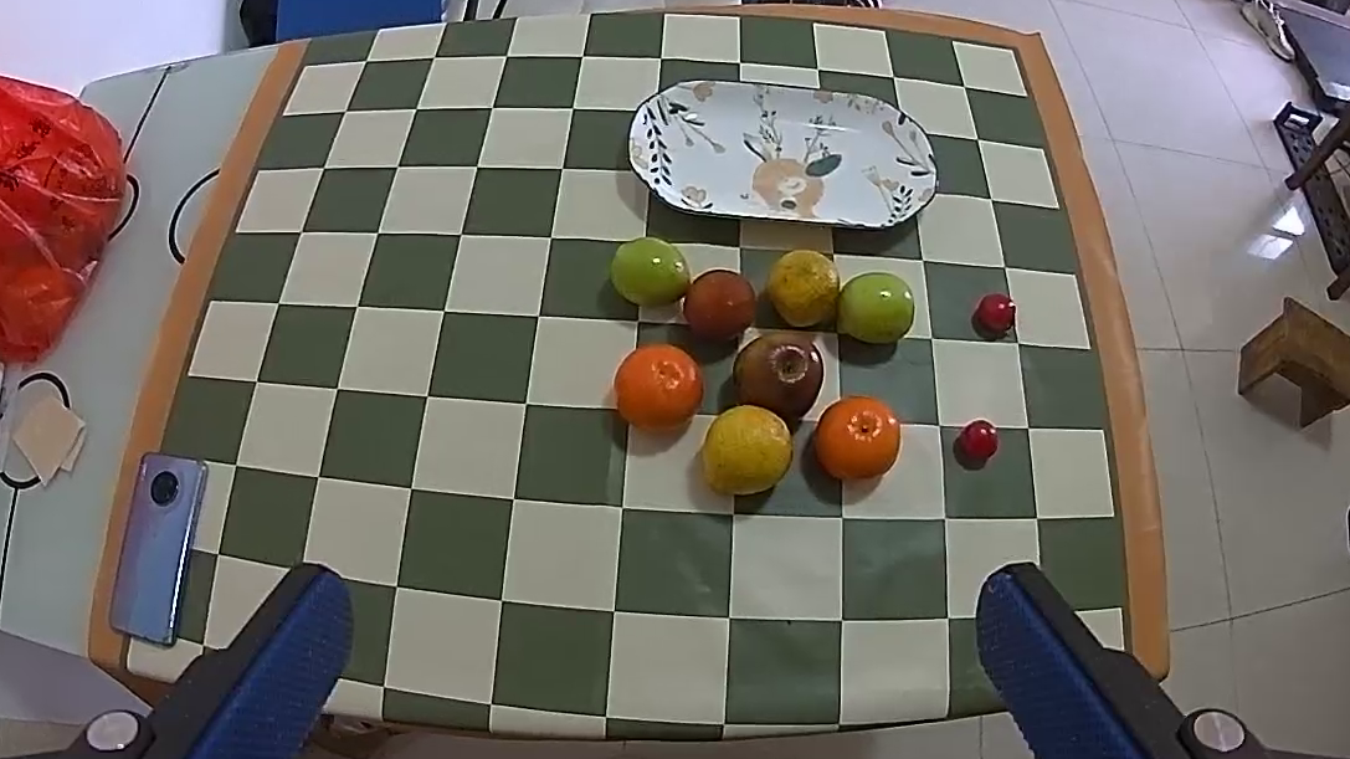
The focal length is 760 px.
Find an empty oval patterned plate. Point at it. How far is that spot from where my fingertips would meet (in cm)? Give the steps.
Where the fingertips would meet: at (658, 542), depth ≈ 13.1 cm
Empty oval patterned plate: at (784, 152), depth ≈ 66.8 cm
Forward = object depth - fingertip depth = 66.8 - 13.1 = 53.7 cm
Right of the fingertips ≈ 11.2 cm
Down from the fingertips ≈ -20.8 cm
Total distance = sqrt(forward^2 + right^2 + down^2) = sqrt(53.7^2 + 11.2^2 + (-20.8)^2) = 58.7 cm
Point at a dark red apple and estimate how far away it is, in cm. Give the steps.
Position in the image: (778, 375)
Opposite edges: (739, 354), (820, 388)
Apparent span = sqrt((820 - 739)^2 + (388 - 354)^2) = 88 px
Real span ≈ 6.3 cm
Depth = focal length * real span / apparent span = 760 * 6.3 / 88 = 54.4 cm
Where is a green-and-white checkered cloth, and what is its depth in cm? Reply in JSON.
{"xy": [458, 298], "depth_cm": 61.2}
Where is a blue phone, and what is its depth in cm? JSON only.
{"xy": [157, 549], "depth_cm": 50.4}
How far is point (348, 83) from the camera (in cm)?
72.6
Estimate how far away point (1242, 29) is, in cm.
192.9
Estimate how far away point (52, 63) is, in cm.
70.3
